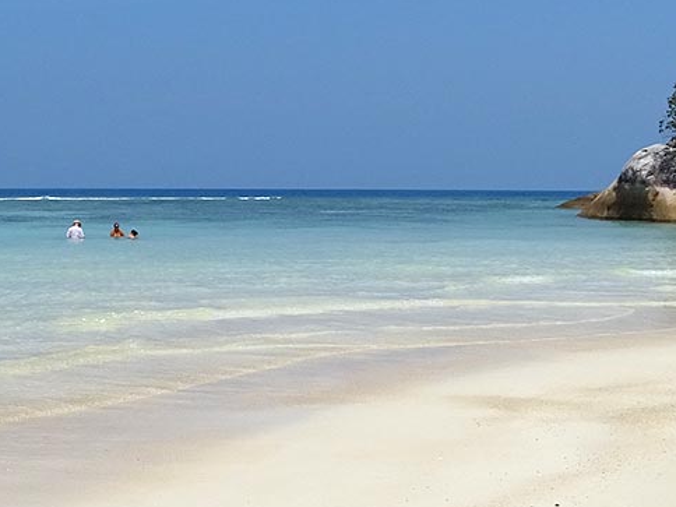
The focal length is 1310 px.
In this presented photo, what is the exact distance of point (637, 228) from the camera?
4048cm

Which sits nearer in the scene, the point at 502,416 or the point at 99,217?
the point at 502,416

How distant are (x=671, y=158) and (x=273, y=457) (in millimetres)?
40820

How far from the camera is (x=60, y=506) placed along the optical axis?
18.9 ft

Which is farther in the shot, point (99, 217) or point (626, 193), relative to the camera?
point (99, 217)

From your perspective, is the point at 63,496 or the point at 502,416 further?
the point at 502,416

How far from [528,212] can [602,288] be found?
43.6m

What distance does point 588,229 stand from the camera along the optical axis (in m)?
39.6

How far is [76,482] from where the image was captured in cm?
622

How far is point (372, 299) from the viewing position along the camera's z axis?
55.6ft

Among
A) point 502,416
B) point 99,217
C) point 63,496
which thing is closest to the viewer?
point 63,496

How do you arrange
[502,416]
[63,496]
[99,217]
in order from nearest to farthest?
[63,496]
[502,416]
[99,217]

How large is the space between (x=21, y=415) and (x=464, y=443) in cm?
286

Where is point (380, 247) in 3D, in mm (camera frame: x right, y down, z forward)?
(970, -118, 31451)

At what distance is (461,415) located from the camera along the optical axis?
26.2 ft

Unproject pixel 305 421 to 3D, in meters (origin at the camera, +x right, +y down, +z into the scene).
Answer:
(-0.20, 1.01, 7.88)

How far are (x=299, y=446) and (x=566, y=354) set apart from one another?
4489 millimetres

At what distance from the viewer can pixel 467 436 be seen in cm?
731

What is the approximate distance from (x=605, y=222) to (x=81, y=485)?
4074 cm

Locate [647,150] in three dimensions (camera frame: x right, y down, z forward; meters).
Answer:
(10.60, -3.54, 47.27)

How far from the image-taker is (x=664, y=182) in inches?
1782

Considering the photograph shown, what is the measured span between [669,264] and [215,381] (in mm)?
15502

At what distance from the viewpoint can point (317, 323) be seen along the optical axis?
13921 mm
